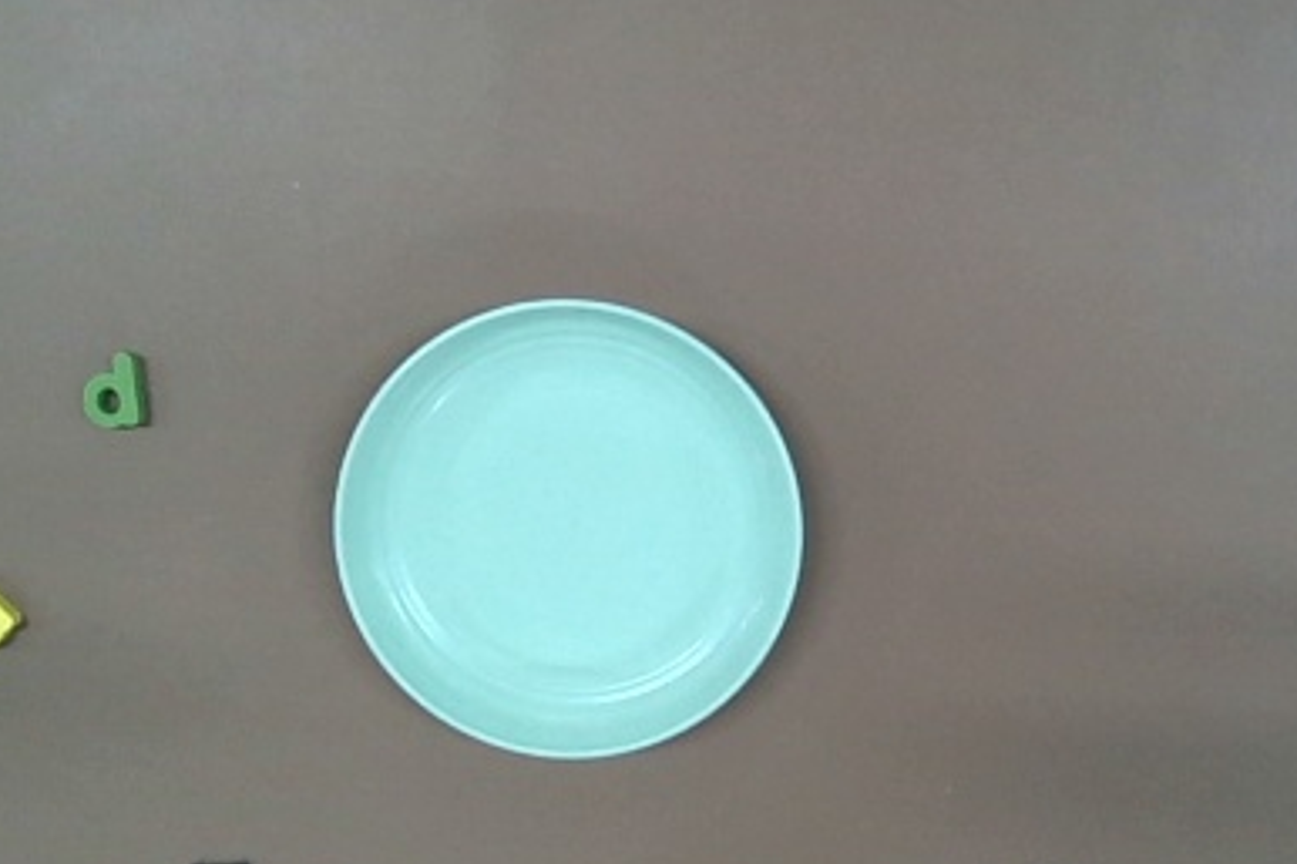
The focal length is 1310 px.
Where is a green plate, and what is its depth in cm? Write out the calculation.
Position in the image: (569, 529)
Edges: (334, 529), (804, 529)
Apparent span = 804 − 334 = 470 px
Actual span ≈ 20.1 cm
Distance from the camera = focal length × actual span ÷ apparent span = 1310 × 20.1 ÷ 470 = 56.0 cm
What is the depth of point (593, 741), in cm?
57.4
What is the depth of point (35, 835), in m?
0.60
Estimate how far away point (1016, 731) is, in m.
0.59
